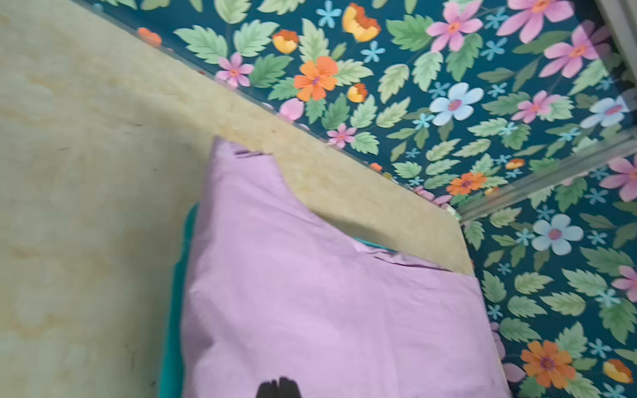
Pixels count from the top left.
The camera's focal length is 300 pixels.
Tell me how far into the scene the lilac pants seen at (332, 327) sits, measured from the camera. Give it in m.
0.235 m
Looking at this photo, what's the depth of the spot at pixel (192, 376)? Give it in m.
0.163 m
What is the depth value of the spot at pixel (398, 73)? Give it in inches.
21.5 in
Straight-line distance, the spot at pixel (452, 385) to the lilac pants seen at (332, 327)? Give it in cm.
16.0 cm
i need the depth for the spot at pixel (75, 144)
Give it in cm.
28.6 cm
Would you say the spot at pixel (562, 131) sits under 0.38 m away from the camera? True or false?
False
